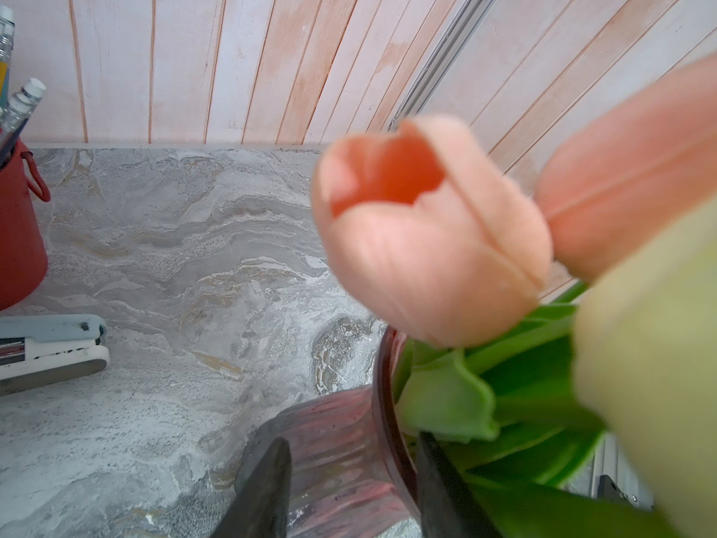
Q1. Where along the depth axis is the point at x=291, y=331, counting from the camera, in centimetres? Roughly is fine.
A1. The estimated depth of the point at x=291, y=331 from the camera is 35cm.

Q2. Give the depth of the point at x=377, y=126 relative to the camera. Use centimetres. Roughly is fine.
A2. The depth of the point at x=377, y=126 is 71cm.

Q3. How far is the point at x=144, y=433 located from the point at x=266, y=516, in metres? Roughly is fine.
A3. The point at x=144, y=433 and the point at x=266, y=516 sit about 0.23m from each other.

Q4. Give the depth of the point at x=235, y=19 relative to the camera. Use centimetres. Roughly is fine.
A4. In this image, the depth of the point at x=235, y=19 is roughly 37cm.

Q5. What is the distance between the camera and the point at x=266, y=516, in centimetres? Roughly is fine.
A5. The point at x=266, y=516 has a depth from the camera of 7cm.

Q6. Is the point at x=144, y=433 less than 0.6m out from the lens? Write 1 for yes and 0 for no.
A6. 1

